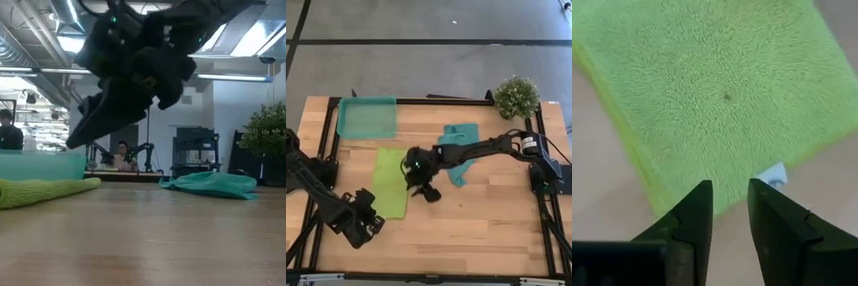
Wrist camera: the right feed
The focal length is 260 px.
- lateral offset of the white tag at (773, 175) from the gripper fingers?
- right by 0.036 metres
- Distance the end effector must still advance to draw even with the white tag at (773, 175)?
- about 0.052 metres
